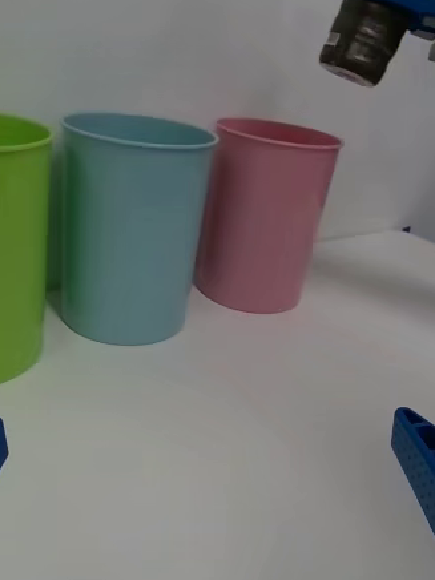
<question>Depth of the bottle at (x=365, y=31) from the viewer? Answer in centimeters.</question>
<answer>approx. 44.0 cm</answer>
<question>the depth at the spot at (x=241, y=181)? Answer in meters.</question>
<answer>approx. 0.568 m</answer>
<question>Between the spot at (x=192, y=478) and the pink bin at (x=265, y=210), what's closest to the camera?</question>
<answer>the spot at (x=192, y=478)</answer>
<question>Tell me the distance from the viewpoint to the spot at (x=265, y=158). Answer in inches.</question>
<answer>approx. 21.6 in</answer>
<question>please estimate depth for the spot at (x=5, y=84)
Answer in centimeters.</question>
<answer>approx. 49.0 cm</answer>
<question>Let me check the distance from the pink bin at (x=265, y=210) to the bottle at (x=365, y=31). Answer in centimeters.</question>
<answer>approx. 20.1 cm</answer>
